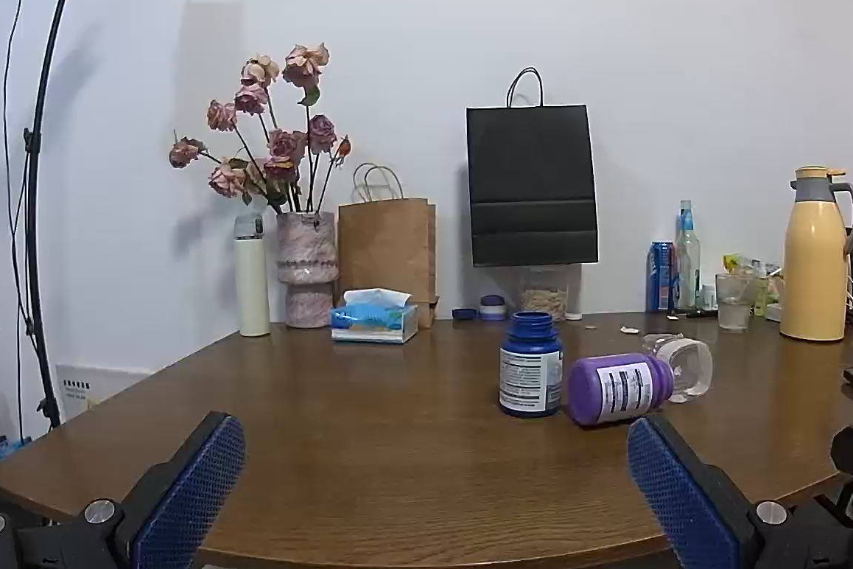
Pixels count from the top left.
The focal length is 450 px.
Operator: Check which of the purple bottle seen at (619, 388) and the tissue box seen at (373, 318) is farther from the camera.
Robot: The tissue box is the farther one.
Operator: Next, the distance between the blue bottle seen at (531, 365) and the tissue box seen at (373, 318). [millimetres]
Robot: Around 400 millimetres.
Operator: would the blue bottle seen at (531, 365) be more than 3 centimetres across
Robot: Yes
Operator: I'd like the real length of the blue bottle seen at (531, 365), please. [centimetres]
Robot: 10.5 centimetres.
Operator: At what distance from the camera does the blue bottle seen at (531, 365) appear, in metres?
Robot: Roughly 0.421 metres.
